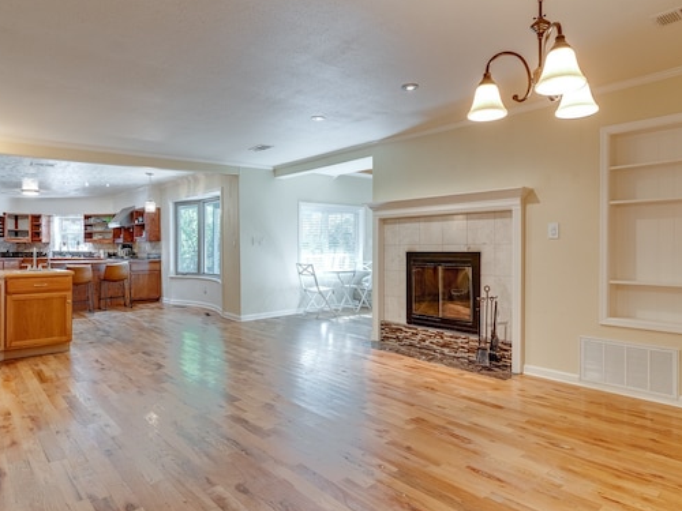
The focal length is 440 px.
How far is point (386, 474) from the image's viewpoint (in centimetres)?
220

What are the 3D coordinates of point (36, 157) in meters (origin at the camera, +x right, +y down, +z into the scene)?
(-3.49, -1.13, 5.09)

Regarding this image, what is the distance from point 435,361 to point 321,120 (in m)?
2.66

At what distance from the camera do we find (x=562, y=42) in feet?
5.20

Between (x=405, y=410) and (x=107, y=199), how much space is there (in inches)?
419

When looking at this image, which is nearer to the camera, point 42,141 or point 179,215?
point 42,141

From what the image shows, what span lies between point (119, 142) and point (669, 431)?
579 cm

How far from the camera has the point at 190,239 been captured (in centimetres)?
861

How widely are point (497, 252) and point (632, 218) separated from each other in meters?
1.11

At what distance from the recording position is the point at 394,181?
5.03m

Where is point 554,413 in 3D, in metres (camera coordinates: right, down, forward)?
(1.46, 1.08, 2.97)

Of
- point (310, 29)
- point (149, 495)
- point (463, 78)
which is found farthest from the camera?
point (463, 78)

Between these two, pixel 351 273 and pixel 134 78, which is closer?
pixel 134 78

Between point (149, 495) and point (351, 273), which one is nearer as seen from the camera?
point (149, 495)

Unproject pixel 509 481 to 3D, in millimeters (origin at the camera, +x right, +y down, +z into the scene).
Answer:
(824, 1103, 2125)

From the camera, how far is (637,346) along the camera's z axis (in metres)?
3.24

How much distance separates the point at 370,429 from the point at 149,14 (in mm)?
2692

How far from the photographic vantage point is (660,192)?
3254 mm

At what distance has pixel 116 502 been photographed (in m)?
2.01

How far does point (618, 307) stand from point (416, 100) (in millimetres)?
2357

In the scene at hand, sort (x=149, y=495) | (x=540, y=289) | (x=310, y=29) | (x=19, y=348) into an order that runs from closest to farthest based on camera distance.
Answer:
(x=149, y=495) → (x=310, y=29) → (x=540, y=289) → (x=19, y=348)

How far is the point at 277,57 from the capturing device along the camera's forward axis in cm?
288

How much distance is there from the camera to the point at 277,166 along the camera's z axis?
688 cm
